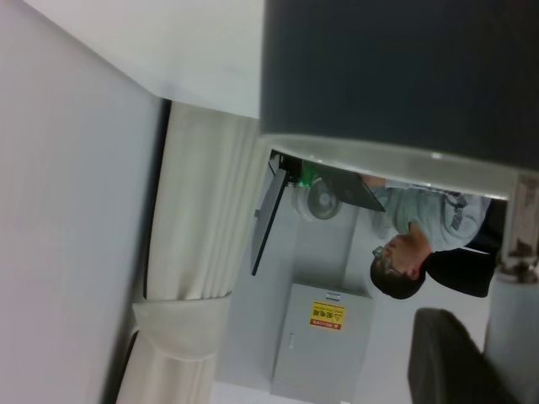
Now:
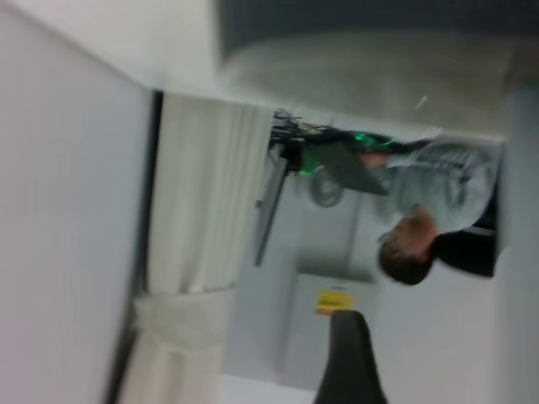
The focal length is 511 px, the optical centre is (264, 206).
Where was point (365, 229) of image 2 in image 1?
[361, 241]
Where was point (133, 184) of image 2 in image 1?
[137, 192]
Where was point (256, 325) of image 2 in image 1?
[249, 333]
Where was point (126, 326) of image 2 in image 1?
[125, 331]
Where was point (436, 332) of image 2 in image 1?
hidden
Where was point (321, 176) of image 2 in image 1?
[319, 188]
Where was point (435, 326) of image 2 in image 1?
hidden
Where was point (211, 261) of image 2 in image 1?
[210, 269]
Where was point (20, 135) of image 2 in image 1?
[36, 145]
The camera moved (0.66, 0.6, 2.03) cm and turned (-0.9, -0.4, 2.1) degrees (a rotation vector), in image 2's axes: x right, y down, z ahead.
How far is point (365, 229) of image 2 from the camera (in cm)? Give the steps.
Same point in image 1: (361, 241)
Lens distortion: small
Corrected for the turn = (361, 241) rotated by (0.9, 0.4, -2.1) degrees = (366, 229)
Shift in x = 366 - 365 = 1 px, too small to triangulate
Estimated depth ≈ 349.7 cm
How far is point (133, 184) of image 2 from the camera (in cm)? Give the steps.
Same point in image 1: (137, 192)
Lens distortion: small
Corrected for the turn = (137, 192) rotated by (0.9, 0.4, -2.1) degrees = (140, 189)
Shift in x = 140 - 133 = 7 px, too small to triangulate
Estimated depth ≈ 82.1 cm
